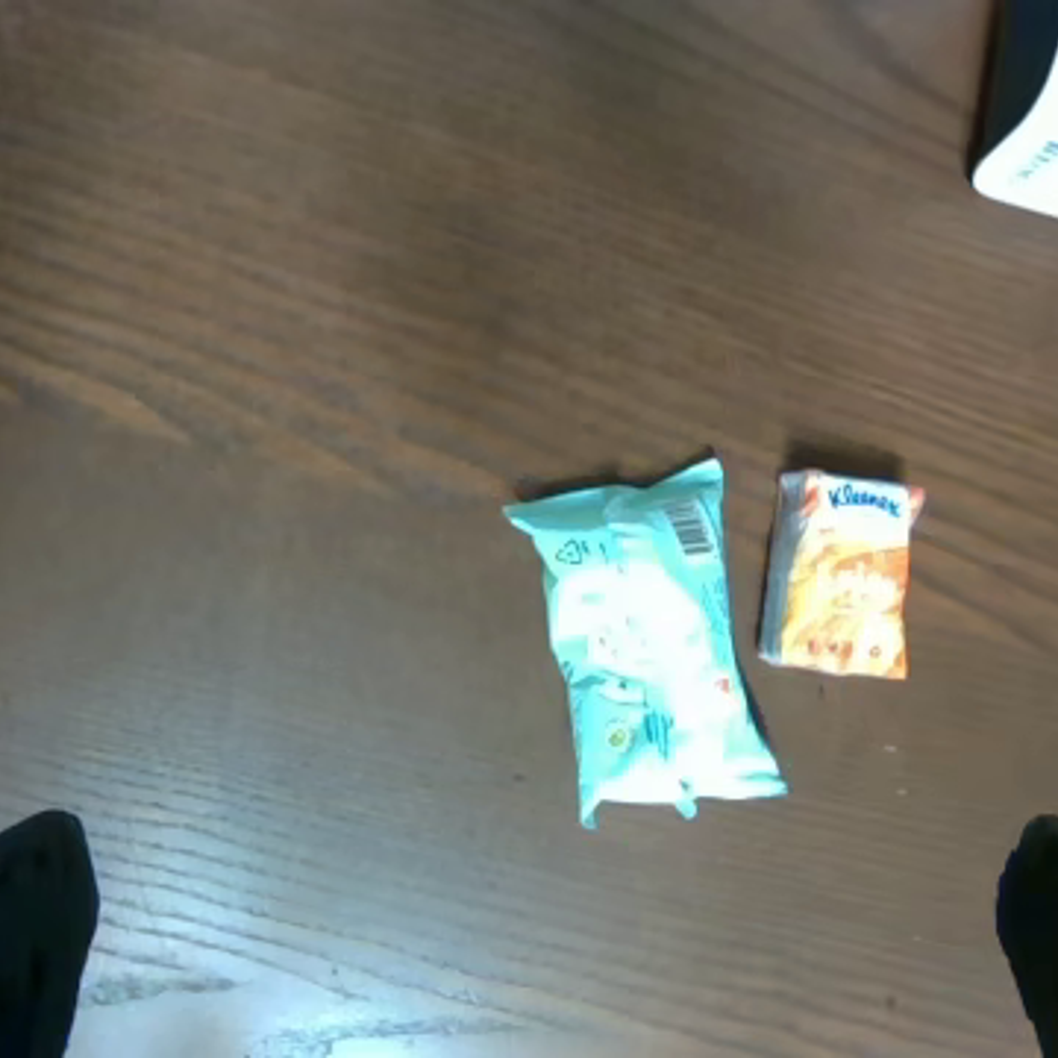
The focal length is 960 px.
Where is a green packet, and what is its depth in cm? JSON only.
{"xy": [630, 542], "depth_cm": 33.5}
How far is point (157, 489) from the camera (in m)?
0.340
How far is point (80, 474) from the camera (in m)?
0.336
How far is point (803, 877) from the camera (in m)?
0.375
